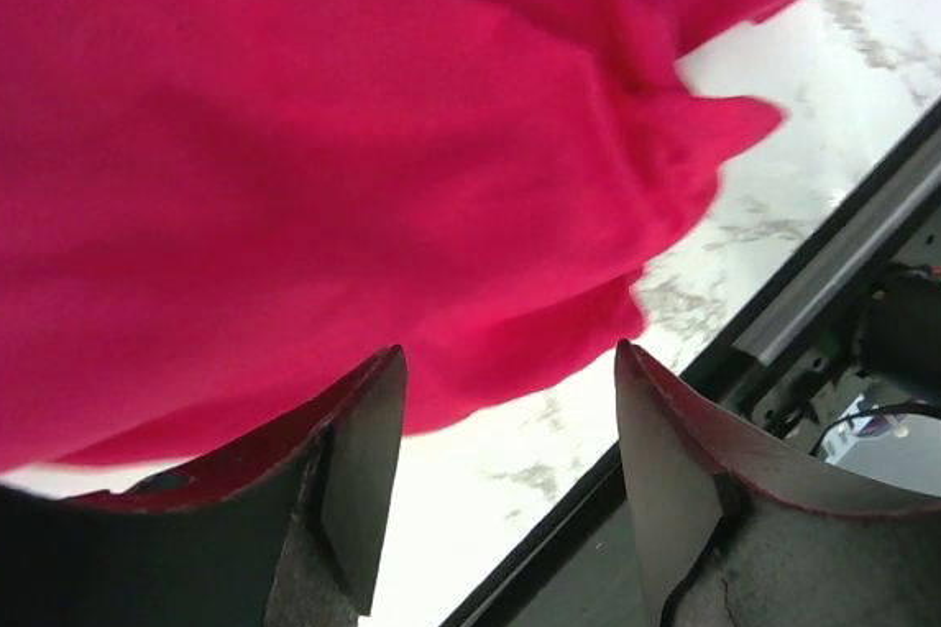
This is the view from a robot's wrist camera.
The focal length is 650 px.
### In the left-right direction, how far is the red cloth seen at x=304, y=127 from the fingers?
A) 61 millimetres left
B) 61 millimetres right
A)

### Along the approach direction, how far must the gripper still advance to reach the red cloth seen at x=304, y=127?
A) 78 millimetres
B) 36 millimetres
A)

